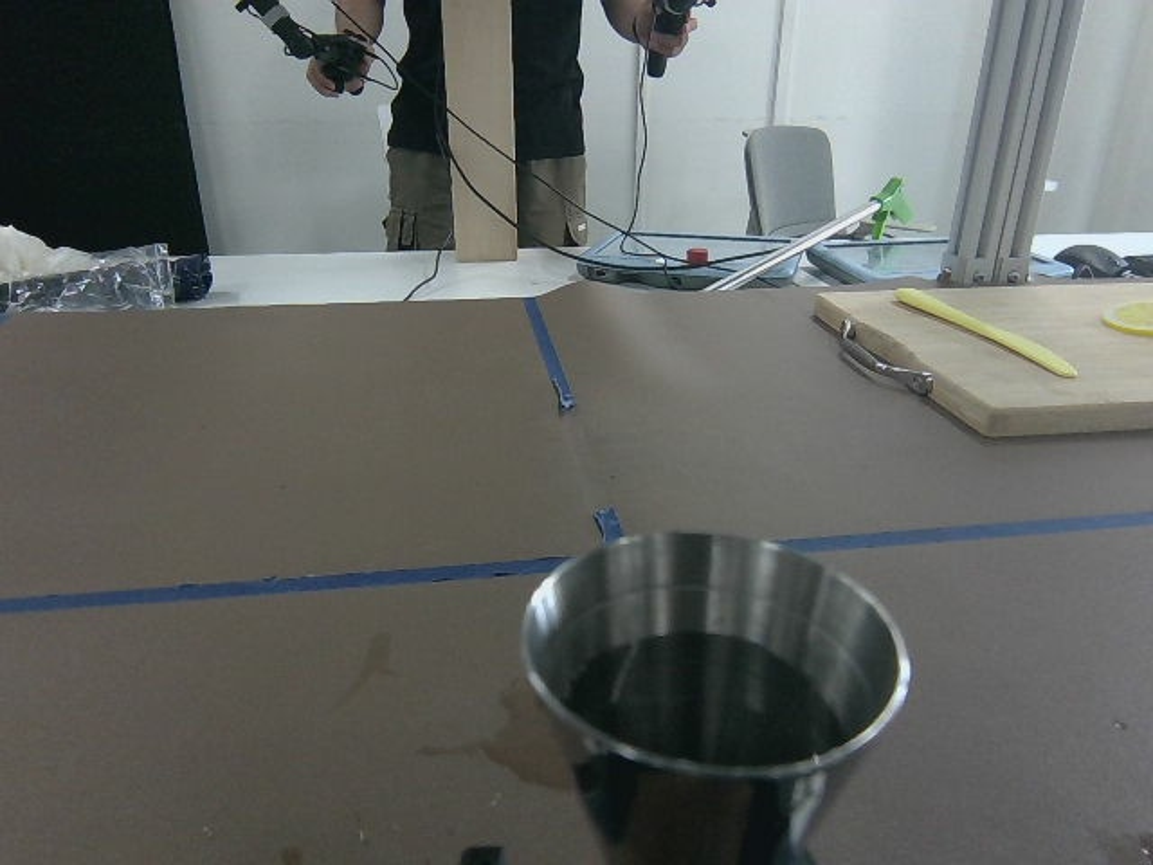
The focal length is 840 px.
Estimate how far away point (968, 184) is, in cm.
69.2
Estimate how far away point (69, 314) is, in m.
0.649
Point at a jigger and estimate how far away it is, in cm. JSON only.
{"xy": [714, 674], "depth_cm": 13.4}
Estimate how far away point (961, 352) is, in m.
0.519
